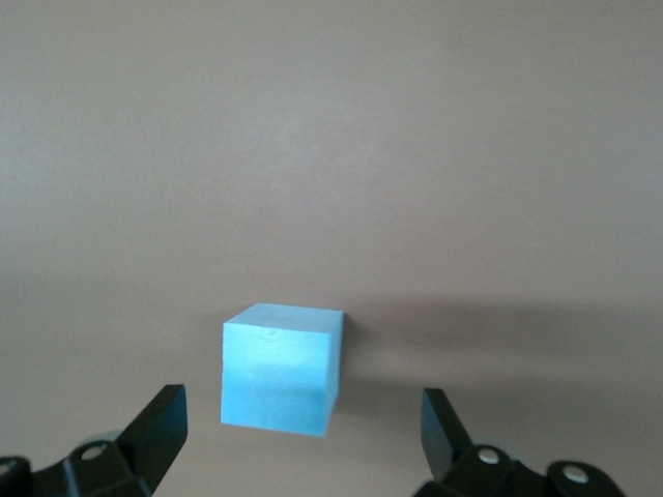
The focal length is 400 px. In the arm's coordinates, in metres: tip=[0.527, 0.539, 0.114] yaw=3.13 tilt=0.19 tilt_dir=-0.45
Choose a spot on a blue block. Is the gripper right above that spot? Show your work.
Blue block: at (282, 349)
Going straight down, the gripper lands at: (324, 366)
Offset right in the image ≈ -0.021 m
Offset up in the image ≈ 0.008 m
Image right, in the arm's axes = (cos(yaw), sin(yaw)) = (cos(3.13), sin(3.13)) = (-1.000, 0.012)
Image up, in the arm's axes = (-sin(yaw), cos(yaw)) = (-0.012, -1.000)
Move = offset right * image right + offset up * image up = -0.021 * (-1.000, 0.012) + 0.008 * (-0.012, -1.000) = (0.021, -0.008) m
Goal = tip + move = (0.527, 0.539) + (0.021, -0.008) = (0.548, 0.531) m
Distance to move = sqrt(0.021^2 + (-0.008)^2) = 0.022 m
Lined up (within 0.02 m)? 0.022 >= 0.02, so no
